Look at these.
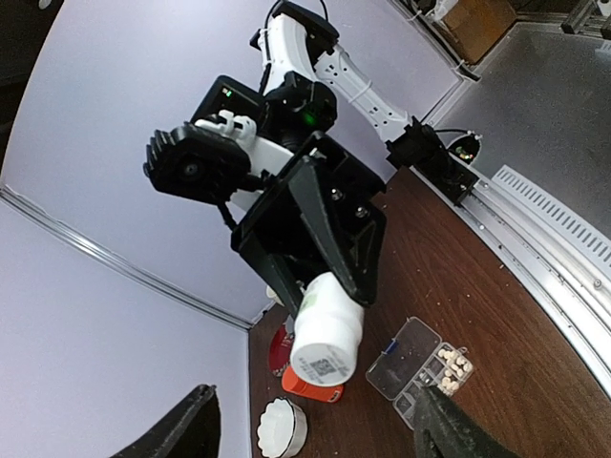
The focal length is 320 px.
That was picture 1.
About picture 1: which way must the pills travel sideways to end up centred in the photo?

left

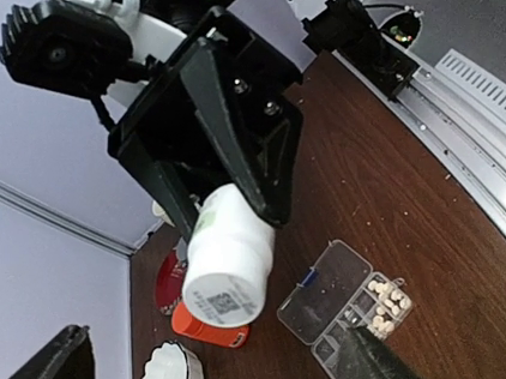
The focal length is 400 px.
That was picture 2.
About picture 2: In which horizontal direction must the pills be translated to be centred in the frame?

left

